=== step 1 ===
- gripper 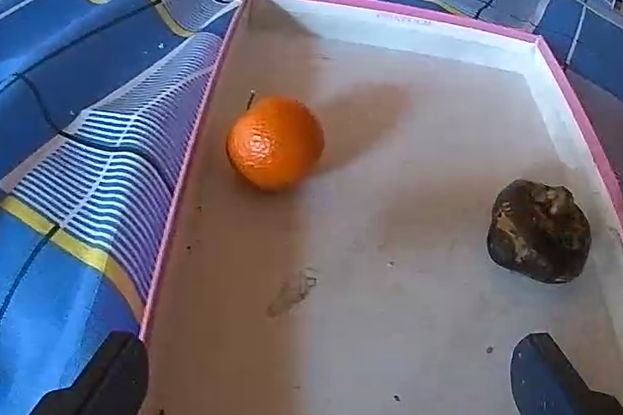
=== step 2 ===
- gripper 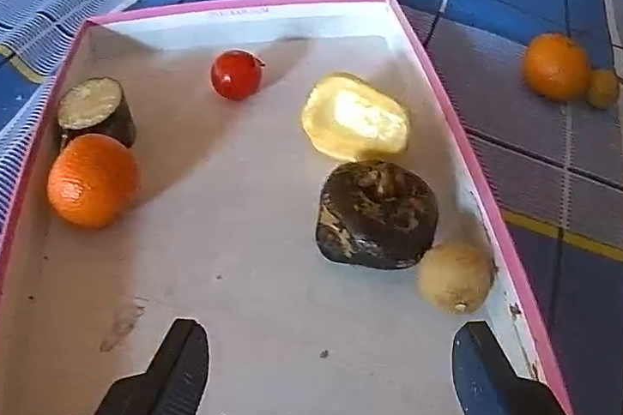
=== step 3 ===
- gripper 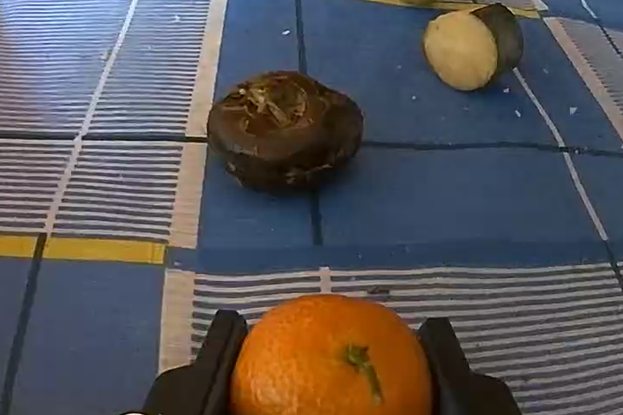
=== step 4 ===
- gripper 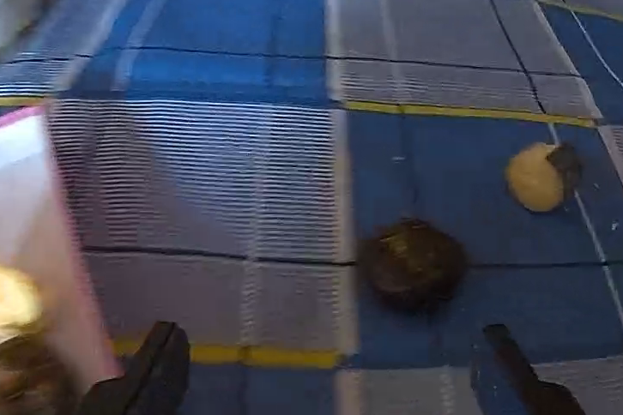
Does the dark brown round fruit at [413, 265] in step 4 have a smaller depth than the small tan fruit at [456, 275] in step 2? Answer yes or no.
no
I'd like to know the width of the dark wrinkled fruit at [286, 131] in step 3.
0.041 m
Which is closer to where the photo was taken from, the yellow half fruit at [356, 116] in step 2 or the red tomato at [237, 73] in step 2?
the yellow half fruit
